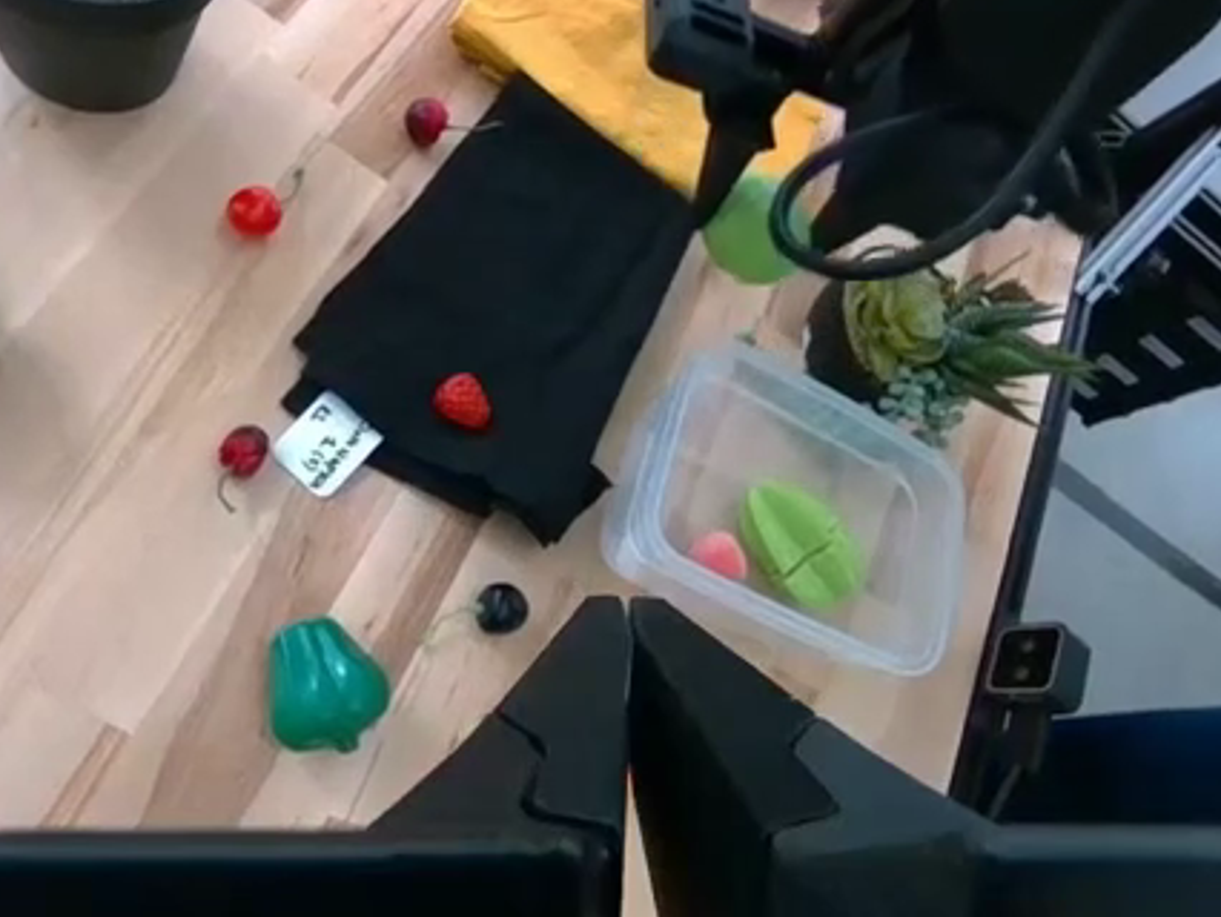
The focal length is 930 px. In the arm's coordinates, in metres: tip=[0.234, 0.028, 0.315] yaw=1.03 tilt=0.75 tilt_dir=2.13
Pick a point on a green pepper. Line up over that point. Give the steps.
Green pepper: at (331, 686)
Going straight down, the gripper lands at: (292, 739)
Offset right in the image ≈ 0.012 m
Offset up in the image ≈ 0.021 m
Image right, in the arm's axes = (cos(yaw), sin(yaw)) = (cos(1.03), sin(1.03)) = (0.515, 0.857)
Image up, in the arm's axes = (-sin(yaw), cos(yaw)) = (-0.857, 0.515)
Move = offset right · image right + offset up · image up = 0.012 · (0.515, 0.857) + 0.021 · (-0.857, 0.515) = (-0.012, 0.021) m
New position = tip + move = (0.234, 0.028) + (-0.012, 0.021) = (0.222, 0.049) m
Distance to move = √((-0.012)² + 0.021²) = 0.024 m
Lined up before the move (within 0.02 m)? 0.024 ≥ 0.02, so no
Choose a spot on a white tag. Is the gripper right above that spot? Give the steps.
White tag: at (331, 442)
Going straight down, the gripper lands at: (292, 739)
Offset right in the image ≈ 0.010 m
Offset up in the image ≈ 0.138 m
Image right, in the arm's axes = (cos(yaw), sin(yaw)) = (cos(1.03), sin(1.03)) = (0.515, 0.857)
Image up, in the arm's axes = (-sin(yaw), cos(yaw)) = (-0.857, 0.515)
Move = offset right · image right + offset up · image up = 0.010 · (0.515, 0.857) + 0.138 · (-0.857, 0.515) = (-0.113, 0.080) m
New position = tip + move = (0.234, 0.028) + (-0.113, 0.080) = (0.121, 0.108) m
Distance to move = √((-0.113)² + 0.080²) = 0.138 m
Lined up (within 0.02 m)? 0.138 ≥ 0.02, so no
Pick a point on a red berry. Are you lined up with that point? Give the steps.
Red berry: at (253, 207)
Going straight down, the gripper lands at: (292, 739)
Offset right in the image ≈ -0.039 m
Offset up in the image ≈ 0.243 m
Image right, in the arm's axes = (cos(yaw), sin(yaw)) = (cos(1.03), sin(1.03)) = (0.515, 0.857)
Image up, in the arm's axes = (-sin(yaw), cos(yaw)) = (-0.857, 0.515)
Move = offset right · image right + offset up · image up = -0.039 · (0.515, 0.857) + 0.243 · (-0.857, 0.515) = (-0.228, 0.092) m
New position = tip + move = (0.234, 0.028) + (-0.228, 0.092) = (0.006, 0.120) m
Distance to move = √((-0.228)² + 0.092²) = 0.246 m
Lined up (within 0.02 m)? 0.246 ≥ 0.02, so no
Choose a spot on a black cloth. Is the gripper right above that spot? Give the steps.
Black cloth: at (508, 285)
Going straight down, the gripper lands at: (292, 739)
Offset right in the image ≈ 0.096 m
Offset up in the image ≈ 0.237 m
Image right, in the arm's axes = (cos(yaw), sin(yaw)) = (cos(1.03), sin(1.03)) = (0.515, 0.857)
Image up, in the arm's axes = (-sin(yaw), cos(yaw)) = (-0.857, 0.515)
Move = offset right · image right + offset up · image up = 0.096 · (0.515, 0.857) + 0.237 · (-0.857, 0.515) = (-0.154, 0.204) m
New position = tip + move = (0.234, 0.028) + (-0.154, 0.204) = (0.080, 0.232) m
Distance to move = √((-0.154)² + 0.204²) = 0.256 m
Lined up (within 0.02 m)? 0.256 ≥ 0.02, so no
